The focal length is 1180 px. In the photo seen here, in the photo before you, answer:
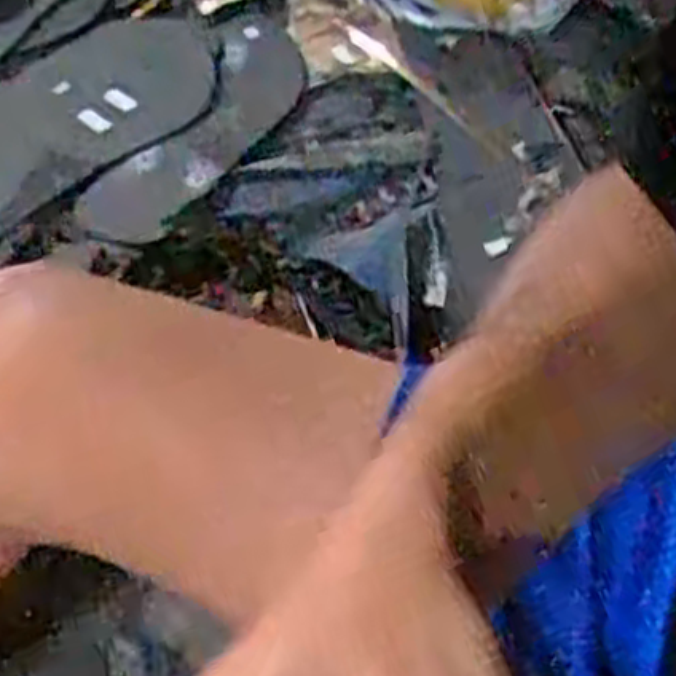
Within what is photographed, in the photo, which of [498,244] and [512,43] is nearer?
[498,244]

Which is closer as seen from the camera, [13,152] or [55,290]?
[55,290]

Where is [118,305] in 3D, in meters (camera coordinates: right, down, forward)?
(-0.089, -0.014, 0.487)

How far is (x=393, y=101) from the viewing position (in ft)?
2.869

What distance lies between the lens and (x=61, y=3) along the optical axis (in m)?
0.928

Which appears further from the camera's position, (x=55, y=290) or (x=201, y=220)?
(x=201, y=220)

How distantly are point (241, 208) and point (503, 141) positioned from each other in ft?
0.640

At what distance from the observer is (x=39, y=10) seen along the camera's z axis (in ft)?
3.030

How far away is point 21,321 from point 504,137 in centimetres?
45.7

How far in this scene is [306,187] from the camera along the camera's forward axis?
0.814 meters

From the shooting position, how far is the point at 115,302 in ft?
1.599

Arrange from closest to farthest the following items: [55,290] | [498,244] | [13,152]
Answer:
[55,290], [498,244], [13,152]

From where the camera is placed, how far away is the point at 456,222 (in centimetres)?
79.4

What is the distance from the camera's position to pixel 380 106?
0.872 m

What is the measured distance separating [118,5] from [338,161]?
248mm

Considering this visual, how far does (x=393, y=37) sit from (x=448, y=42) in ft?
0.144

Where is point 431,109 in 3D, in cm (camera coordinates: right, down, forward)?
(6.9, -16.9, 85.9)

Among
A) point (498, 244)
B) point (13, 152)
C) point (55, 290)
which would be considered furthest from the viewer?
point (13, 152)

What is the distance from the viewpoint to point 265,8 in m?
0.935

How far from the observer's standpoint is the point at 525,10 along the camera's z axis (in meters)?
0.889

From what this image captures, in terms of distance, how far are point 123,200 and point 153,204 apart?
21 mm

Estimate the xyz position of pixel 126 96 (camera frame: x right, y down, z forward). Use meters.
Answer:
(-0.150, -0.172, 0.839)

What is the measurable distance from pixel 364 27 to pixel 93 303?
1.649 feet
